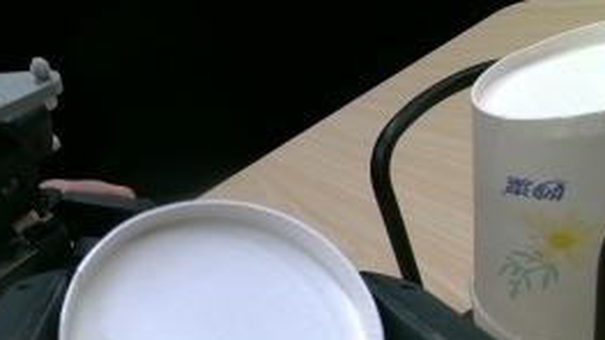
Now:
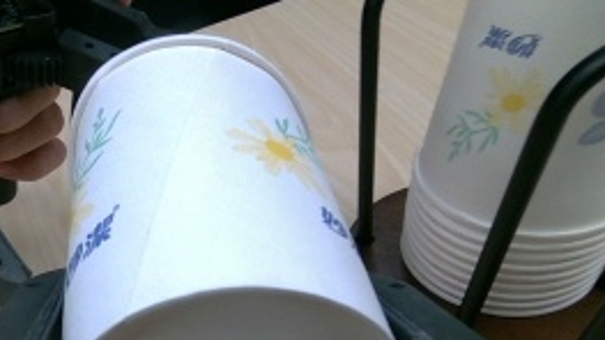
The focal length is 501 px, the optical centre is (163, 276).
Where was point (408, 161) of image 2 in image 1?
[462, 281]
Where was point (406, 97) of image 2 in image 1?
[433, 212]
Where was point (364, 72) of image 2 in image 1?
[391, 229]
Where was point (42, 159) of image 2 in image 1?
out of view
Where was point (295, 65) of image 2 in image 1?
[314, 203]
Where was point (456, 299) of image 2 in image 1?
out of view
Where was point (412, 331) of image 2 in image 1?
on the gripper
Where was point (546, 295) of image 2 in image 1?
out of view
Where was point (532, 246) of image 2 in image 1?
out of view
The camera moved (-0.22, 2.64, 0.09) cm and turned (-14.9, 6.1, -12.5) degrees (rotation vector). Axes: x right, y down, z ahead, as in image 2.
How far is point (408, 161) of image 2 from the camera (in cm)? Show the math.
Match in image 1: (462, 281)
Lens distortion: small
Corrected for the turn = (462, 281) rotated by (14.9, -6.1, 12.5) degrees = (404, 210)
Shift in y = 210 - 161 = 49 px
Pixels from centre = 210 - 276 = -66 px
Depth = (focal length * move down - pixels from centre * move ahead) / shift = (501 * 2.64 - (-66) * 0.09) / 49 = (1322.64 - (-5.94)) / 49 = 1328.58 / 49 = 27.1 cm
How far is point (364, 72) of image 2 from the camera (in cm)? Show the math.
Match in image 1: (391, 229)
Lens distortion: small
Corrected for the turn = (391, 229) rotated by (14.9, -6.1, 12.5) degrees = (357, 144)
Shift in y = 144 - 72 = 72 px
Pixels from centre = 144 - 276 = -132 px
Depth = (focal length * move down - pixels from centre * move ahead) / shift = (501 * 2.64 - (-132) * 0.09) / 72 = (1322.64 - (-11.88)) / 72 = 1334.52 / 72 = 18.5 cm
